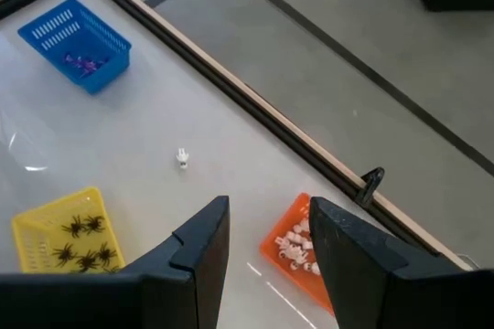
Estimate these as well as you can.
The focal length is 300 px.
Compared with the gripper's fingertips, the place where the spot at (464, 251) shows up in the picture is lower.
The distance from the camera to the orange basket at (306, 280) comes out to 45.2 centimeters.
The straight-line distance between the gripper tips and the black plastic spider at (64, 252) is 43.3 centimeters.
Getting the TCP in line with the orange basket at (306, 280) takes 7.8 centimeters to the right and 27.0 centimeters down.
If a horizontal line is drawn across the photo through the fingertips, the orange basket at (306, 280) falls below it.
